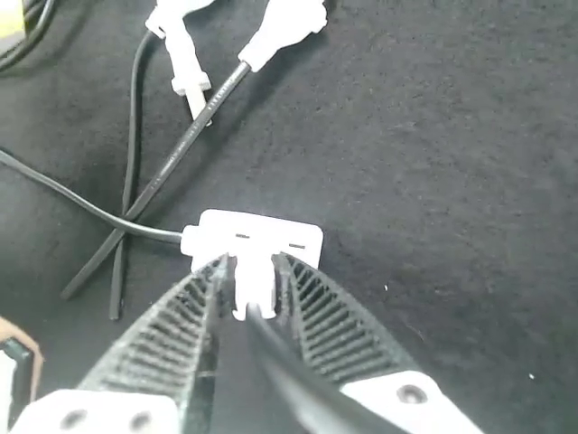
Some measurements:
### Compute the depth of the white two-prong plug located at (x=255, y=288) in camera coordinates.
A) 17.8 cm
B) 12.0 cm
B) 12.0 cm

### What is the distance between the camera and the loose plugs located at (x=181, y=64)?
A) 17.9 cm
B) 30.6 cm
A) 17.9 cm

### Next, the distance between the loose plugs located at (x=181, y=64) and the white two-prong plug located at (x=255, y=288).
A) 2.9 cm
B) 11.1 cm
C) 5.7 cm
B) 11.1 cm

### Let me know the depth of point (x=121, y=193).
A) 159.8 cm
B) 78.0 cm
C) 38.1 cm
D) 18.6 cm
D) 18.6 cm

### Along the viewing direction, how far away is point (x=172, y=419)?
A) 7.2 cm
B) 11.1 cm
A) 7.2 cm

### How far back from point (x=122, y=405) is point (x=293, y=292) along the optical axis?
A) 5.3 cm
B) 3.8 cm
B) 3.8 cm

